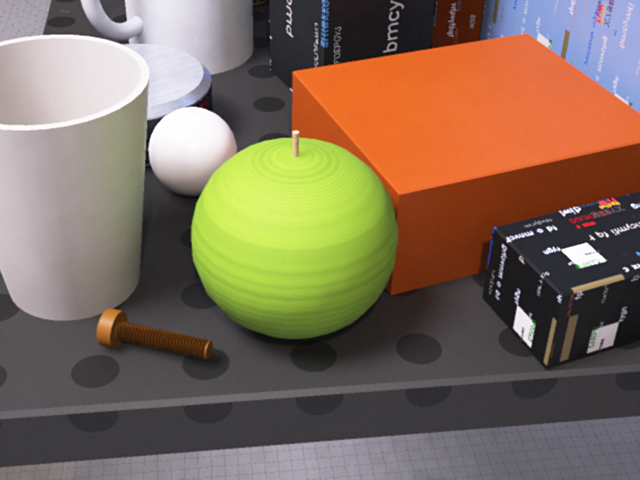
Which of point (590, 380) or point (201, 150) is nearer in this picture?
point (590, 380)

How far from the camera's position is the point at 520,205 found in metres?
0.42

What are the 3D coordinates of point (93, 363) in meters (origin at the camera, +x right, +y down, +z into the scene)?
(-0.089, 0.049, 0.381)

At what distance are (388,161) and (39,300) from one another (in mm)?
155

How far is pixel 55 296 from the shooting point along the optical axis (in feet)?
1.29

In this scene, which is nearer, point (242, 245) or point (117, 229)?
point (242, 245)

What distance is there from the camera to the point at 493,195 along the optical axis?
409mm

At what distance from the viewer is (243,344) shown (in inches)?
15.44

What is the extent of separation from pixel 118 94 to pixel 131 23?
7.37 inches

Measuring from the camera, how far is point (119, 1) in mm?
679

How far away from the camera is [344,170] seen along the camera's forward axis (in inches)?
14.35

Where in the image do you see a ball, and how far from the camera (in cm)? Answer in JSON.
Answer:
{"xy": [190, 149], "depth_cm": 45.1}

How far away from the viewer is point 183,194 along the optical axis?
1.548 ft

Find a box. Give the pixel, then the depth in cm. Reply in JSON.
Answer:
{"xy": [471, 143], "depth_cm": 42.1}

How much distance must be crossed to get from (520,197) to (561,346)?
0.234 ft

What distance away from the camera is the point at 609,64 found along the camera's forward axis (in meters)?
0.48

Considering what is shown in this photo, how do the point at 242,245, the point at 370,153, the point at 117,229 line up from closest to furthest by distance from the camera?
the point at 242,245 < the point at 117,229 < the point at 370,153

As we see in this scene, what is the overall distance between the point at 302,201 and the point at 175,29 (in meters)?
0.26

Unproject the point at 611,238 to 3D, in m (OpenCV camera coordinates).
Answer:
(0.118, -0.001, 0.391)
